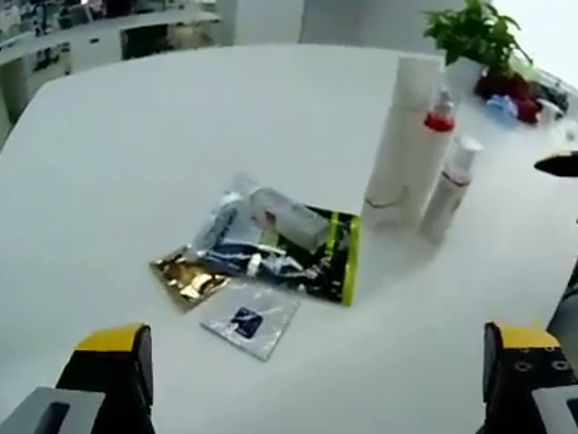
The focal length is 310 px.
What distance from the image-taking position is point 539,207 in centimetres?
40.1

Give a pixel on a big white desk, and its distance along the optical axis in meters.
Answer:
(135, 159), 0.395 meters

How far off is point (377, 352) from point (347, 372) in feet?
0.105

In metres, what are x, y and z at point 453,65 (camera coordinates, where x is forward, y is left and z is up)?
(0.848, -0.560, 0.514)

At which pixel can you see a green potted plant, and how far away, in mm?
[479, 38], 694 mm

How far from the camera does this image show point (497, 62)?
0.769 m

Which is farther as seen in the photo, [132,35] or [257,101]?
[132,35]

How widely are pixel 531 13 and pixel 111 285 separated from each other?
262.2 centimetres

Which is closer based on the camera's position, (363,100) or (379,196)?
(379,196)

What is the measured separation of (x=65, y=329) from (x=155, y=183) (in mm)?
215

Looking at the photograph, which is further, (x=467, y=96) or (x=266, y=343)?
(x=467, y=96)

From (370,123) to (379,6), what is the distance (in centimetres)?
262.4

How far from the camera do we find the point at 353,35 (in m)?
2.711

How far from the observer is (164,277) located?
0.859ft

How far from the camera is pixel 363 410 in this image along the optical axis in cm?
18.8

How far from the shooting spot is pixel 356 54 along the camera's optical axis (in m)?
1.094

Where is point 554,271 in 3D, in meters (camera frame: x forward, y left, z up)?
(0.291, -0.352, -0.081)

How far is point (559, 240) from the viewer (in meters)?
0.337

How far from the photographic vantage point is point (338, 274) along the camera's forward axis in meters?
0.281
